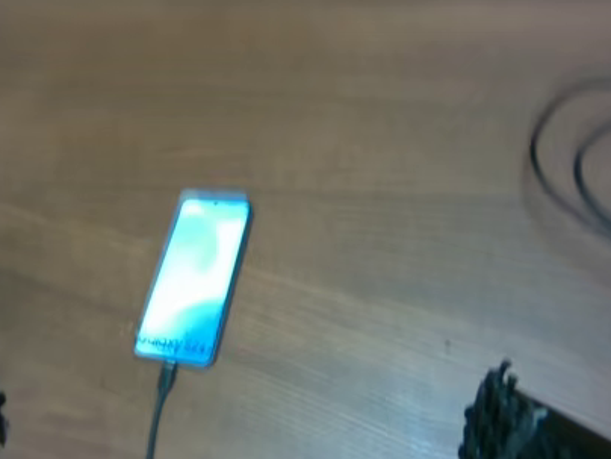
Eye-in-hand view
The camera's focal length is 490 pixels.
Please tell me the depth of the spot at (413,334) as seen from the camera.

38.6 centimetres

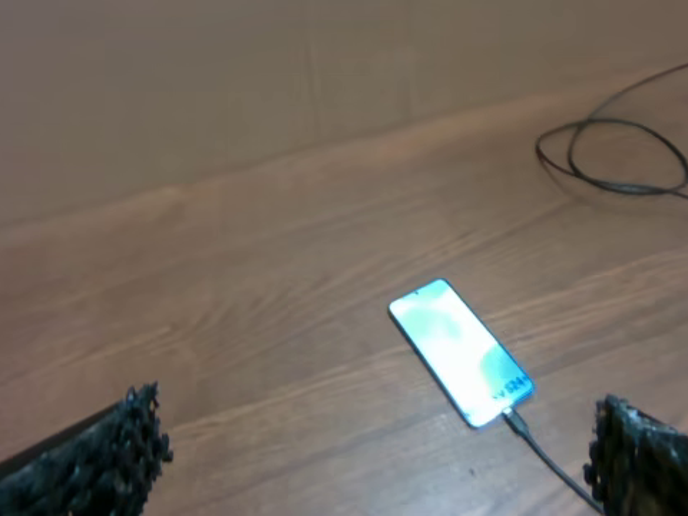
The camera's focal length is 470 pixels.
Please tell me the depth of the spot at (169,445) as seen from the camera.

43.8 centimetres

